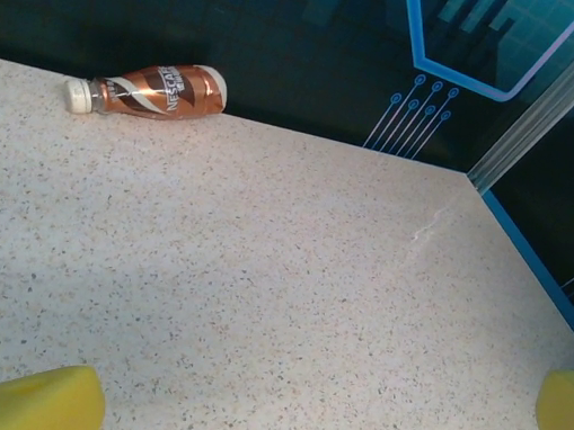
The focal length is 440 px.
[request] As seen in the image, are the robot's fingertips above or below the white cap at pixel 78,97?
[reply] In the image, the robot's fingertips are below the white cap at pixel 78,97.
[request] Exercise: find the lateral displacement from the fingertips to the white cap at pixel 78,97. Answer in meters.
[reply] 0.236 m to the left to line up with the white cap at pixel 78,97.
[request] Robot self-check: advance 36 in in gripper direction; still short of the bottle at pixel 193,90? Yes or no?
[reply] No
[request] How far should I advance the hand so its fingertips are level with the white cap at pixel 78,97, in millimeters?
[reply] About 365 mm, forward only.
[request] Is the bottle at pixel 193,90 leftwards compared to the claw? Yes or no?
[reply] Yes
